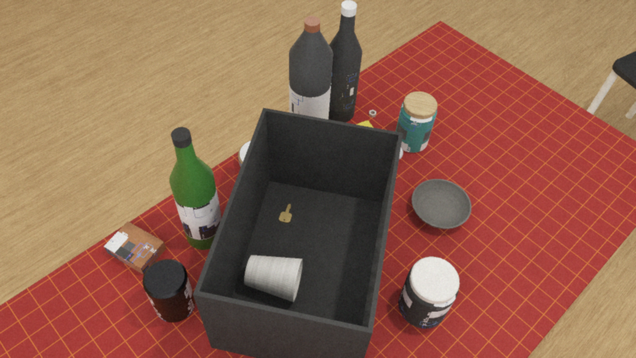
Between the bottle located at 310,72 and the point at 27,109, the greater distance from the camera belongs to the point at 27,109.
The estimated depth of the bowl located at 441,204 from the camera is 114.8 cm.
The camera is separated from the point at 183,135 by 84.5 cm.
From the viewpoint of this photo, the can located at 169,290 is 89.4 cm away.
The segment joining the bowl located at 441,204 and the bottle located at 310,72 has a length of 39.2 cm.
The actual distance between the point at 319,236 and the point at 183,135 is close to 37.3 cm.
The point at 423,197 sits 115.0 cm from the camera.
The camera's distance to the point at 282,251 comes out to 106.6 cm.
